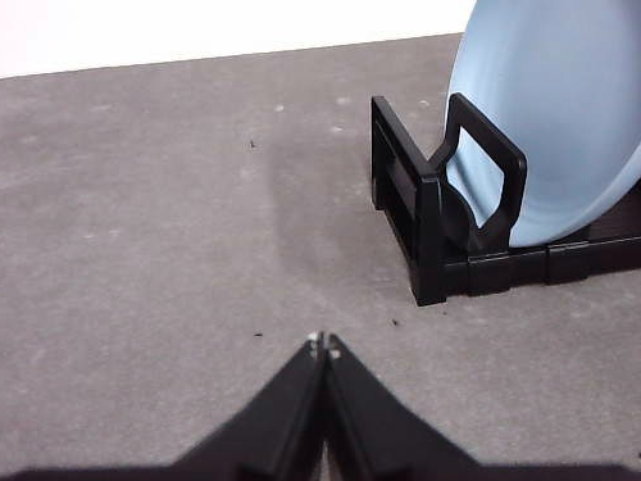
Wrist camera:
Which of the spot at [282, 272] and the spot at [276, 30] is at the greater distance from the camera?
The spot at [276, 30].
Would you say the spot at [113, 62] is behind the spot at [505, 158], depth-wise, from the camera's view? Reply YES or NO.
YES.
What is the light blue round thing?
It looks like a plate.
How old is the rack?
Can't tell from the photo.
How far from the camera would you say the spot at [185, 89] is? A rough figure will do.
63 cm.
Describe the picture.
A light blue plate stands in a black rack on a grey surface, with the dark tips of a gripper at the bottom of the view.
